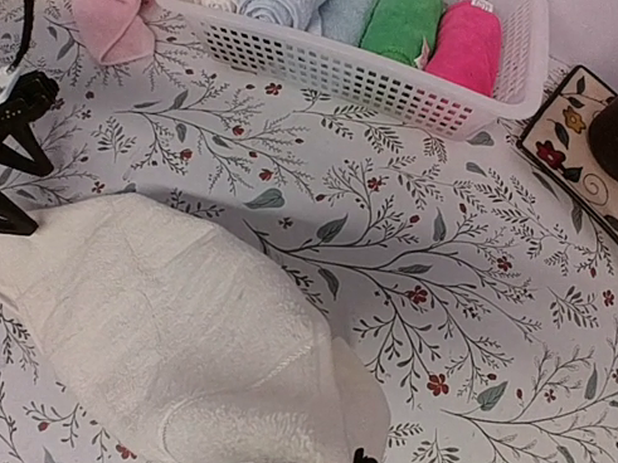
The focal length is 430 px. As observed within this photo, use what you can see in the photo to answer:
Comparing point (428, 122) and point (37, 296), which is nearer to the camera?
point (37, 296)

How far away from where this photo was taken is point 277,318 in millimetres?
225

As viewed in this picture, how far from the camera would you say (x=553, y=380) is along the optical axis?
318 millimetres

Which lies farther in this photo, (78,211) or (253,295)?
(78,211)

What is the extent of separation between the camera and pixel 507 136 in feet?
1.359

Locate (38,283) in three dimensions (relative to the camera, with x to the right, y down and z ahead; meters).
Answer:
(-0.228, 0.040, 0.311)

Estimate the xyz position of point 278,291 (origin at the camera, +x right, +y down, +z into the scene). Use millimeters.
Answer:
(-17, 33, 235)

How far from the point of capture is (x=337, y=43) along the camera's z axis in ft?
1.001

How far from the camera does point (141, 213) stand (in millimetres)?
304

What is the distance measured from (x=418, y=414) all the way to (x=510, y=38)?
38.3cm

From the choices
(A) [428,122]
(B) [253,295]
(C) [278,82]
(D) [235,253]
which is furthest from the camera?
(C) [278,82]

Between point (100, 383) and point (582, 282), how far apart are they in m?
0.424

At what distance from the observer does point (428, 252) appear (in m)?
0.358

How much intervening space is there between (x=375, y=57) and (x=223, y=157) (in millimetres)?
162

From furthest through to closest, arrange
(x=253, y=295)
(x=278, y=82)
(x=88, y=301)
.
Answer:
(x=278, y=82) > (x=88, y=301) > (x=253, y=295)

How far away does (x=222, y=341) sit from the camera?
8.98 inches

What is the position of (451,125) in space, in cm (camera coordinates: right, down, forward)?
(12.6, -9.7, 36.2)

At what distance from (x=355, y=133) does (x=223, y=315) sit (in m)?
0.234

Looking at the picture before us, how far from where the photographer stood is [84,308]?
11.07 inches

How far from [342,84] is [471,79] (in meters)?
0.115

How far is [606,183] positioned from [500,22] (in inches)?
8.71

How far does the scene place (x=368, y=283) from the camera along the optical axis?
1.129ft
